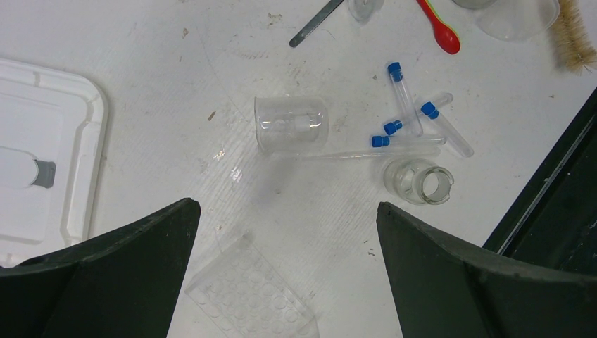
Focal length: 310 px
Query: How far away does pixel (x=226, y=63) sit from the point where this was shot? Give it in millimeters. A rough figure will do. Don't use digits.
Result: Three hundred thirty millimetres.
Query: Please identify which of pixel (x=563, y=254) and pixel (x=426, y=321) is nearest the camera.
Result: Pixel (x=426, y=321).
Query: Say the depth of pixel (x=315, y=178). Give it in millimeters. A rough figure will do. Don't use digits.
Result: Three hundred forty-four millimetres.
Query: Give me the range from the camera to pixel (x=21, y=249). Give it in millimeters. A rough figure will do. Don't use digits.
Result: Three hundred twenty-six millimetres.
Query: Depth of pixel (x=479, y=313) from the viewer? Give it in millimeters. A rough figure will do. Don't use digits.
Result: Sixty-five millimetres.
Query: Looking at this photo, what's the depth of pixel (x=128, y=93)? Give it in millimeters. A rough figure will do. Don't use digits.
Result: Three hundred twenty-six millimetres.
